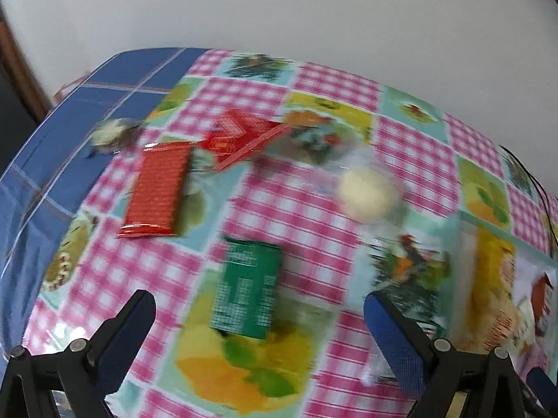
Question: Of the red triangular pack at [244, 137] and the green snack pack at [248, 287], which sits deeper in the scene?
Answer: the red triangular pack

Question: Width of the green snack pack at [248, 287] please. Roughly is fine.
Answer: 41 millimeters

Question: If you stretched a string from the red triangular pack at [244, 137] straight to the long red wafer pack at [157, 189], how long would it be? Roughly is fine.
Answer: 98 millimeters

Question: Camera distance of the long red wafer pack at [157, 189]? Roughly is fine.
Answer: 227 millimeters

